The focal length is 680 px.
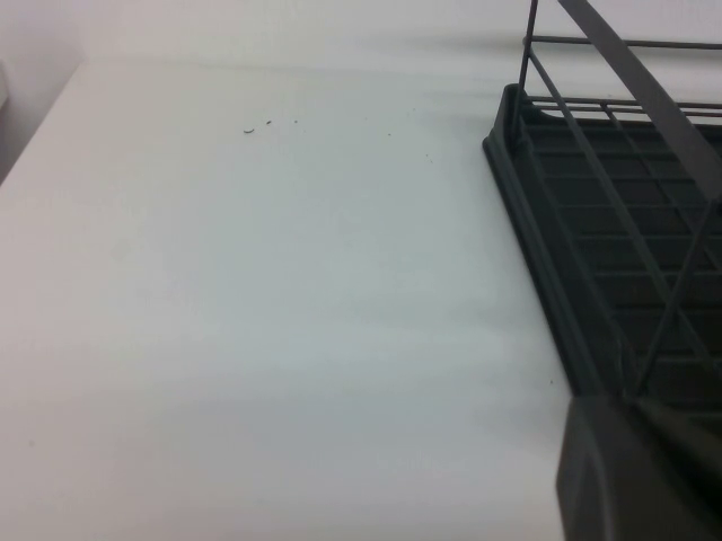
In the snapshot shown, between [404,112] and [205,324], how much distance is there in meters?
0.261

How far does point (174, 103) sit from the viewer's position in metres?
0.510

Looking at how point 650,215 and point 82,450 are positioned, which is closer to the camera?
point 82,450

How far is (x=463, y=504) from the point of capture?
263mm

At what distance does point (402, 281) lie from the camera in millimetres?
364

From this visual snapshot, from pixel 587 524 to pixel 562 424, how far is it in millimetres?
208

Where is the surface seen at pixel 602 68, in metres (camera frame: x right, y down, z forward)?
(0.200, -0.172, 0.558)

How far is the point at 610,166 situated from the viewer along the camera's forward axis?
0.449 meters

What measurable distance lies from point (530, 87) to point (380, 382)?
341 mm

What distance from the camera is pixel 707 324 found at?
13.50 inches

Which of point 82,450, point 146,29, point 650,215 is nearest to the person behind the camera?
point 82,450

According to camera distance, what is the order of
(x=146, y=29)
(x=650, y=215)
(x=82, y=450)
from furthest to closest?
(x=146, y=29)
(x=650, y=215)
(x=82, y=450)

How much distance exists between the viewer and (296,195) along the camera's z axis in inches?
16.64

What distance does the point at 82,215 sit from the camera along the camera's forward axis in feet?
1.298

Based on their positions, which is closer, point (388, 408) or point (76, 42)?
point (388, 408)

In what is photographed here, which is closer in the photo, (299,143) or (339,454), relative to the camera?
(339,454)

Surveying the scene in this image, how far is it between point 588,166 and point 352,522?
298mm

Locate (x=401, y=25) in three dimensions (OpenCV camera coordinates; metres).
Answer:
(0.035, -0.200, 0.537)

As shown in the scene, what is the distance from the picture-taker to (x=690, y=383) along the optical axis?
0.305 m

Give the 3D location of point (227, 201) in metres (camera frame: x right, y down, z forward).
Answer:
(-0.078, -0.048, 0.414)

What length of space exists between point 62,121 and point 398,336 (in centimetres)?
30.4

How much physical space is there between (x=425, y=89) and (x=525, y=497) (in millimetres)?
368

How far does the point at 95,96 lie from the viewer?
1.680ft
